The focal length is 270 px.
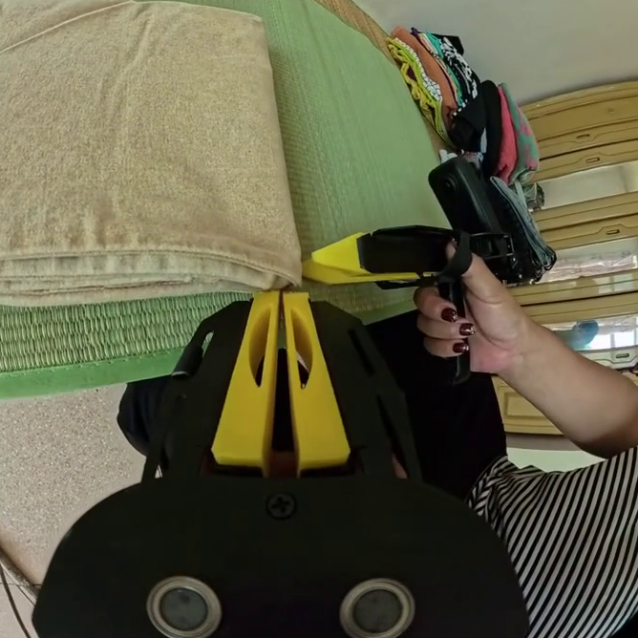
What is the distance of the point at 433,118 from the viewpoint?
0.844 metres

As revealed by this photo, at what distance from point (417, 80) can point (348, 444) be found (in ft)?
4.081

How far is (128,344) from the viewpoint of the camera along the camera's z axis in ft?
0.547

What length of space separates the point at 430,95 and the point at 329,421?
3.890 feet

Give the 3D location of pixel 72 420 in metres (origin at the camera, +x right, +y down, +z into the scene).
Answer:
(-0.821, 0.367, 0.621)

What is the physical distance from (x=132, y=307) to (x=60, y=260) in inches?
2.69

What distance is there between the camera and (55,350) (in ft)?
0.422

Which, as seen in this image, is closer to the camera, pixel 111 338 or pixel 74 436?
pixel 111 338

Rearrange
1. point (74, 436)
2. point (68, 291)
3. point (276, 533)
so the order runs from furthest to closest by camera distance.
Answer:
point (74, 436) > point (68, 291) > point (276, 533)

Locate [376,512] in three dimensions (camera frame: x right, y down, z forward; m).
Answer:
(0.014, 0.042, 0.049)

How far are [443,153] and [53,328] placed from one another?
118.6 centimetres

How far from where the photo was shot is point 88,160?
12.1 centimetres

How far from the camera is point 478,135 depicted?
2.696 ft

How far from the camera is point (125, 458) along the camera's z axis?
0.740 m

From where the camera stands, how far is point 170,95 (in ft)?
0.540

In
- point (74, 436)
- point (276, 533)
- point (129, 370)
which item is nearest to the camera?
point (276, 533)

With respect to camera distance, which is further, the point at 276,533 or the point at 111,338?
the point at 111,338

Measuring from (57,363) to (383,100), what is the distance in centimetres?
84.2

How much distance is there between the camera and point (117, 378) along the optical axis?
6.22 inches

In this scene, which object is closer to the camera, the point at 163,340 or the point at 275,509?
the point at 275,509

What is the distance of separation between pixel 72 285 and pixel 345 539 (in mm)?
188

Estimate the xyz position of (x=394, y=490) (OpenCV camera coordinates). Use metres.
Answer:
(0.018, 0.039, 0.054)

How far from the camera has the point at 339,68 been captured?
44.1cm
